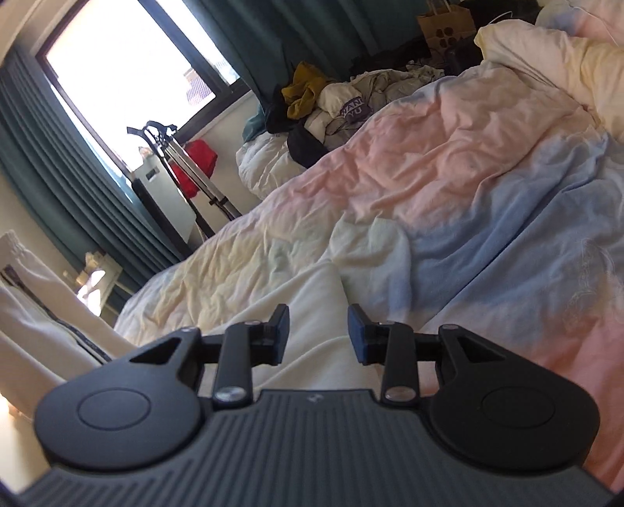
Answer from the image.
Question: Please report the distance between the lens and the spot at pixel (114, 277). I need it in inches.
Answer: Close to 59.1 in.

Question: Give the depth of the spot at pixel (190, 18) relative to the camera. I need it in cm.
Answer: The depth is 120.4 cm.

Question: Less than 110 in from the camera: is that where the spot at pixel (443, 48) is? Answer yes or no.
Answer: yes

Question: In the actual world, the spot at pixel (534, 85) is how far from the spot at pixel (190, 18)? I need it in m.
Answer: Roughly 1.726 m in a straight line.

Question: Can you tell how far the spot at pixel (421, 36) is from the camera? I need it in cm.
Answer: It's roughly 126.4 cm from the lens.

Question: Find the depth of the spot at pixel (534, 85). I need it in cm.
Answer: 38.8 cm or so.

